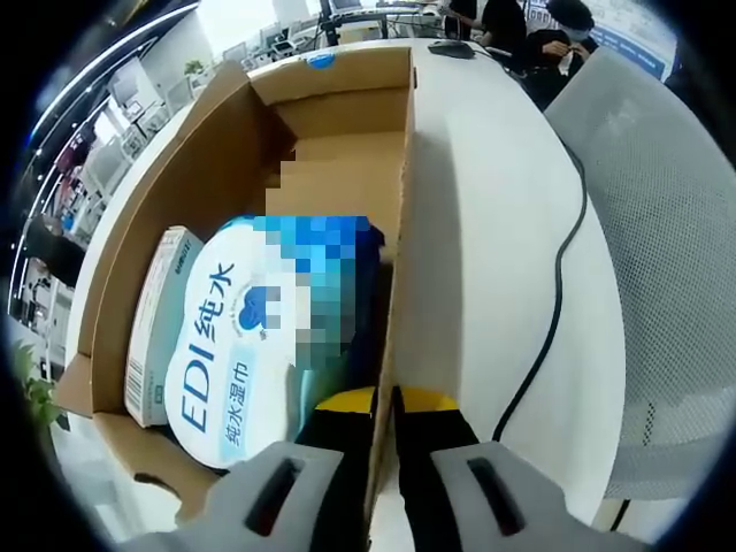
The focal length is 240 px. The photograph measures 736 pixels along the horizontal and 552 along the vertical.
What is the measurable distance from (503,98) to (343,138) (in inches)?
9.05

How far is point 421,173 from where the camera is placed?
6.92 inches

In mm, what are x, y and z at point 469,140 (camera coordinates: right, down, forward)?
(82, -130, 190)

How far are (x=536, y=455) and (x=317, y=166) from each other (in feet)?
0.88

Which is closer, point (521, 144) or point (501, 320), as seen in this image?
point (501, 320)

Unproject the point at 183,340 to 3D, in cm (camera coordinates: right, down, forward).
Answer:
(-8.7, 2.7, 7.8)

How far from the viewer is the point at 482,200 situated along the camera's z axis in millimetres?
160

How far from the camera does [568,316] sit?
120 mm

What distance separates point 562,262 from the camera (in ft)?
0.44

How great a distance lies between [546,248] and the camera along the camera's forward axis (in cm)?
14.0

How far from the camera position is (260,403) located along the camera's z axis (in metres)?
0.07

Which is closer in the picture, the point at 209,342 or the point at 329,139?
the point at 209,342

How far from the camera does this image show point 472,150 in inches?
7.24

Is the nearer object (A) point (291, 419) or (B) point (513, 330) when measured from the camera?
(A) point (291, 419)

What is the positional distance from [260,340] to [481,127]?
0.855 ft

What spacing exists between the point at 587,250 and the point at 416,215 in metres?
0.14

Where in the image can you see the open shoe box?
(405, 173)

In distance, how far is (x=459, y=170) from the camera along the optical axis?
0.17 metres
